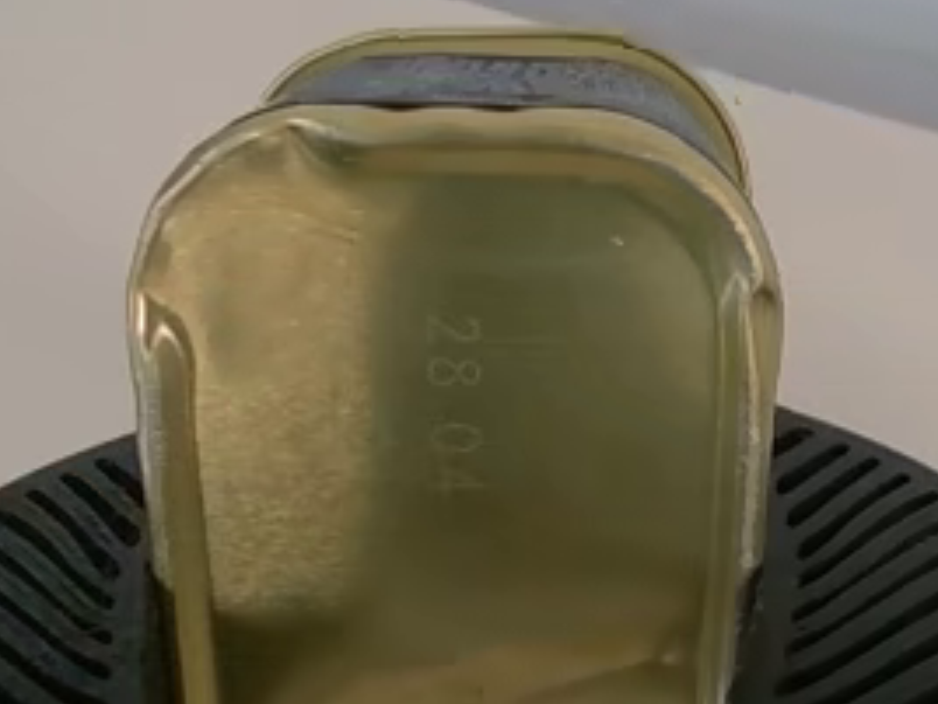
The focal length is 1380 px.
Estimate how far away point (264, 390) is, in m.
0.095
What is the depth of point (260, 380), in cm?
9.5
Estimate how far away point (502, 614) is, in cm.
10.0
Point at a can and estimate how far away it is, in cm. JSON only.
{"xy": [453, 299], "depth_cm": 9.3}
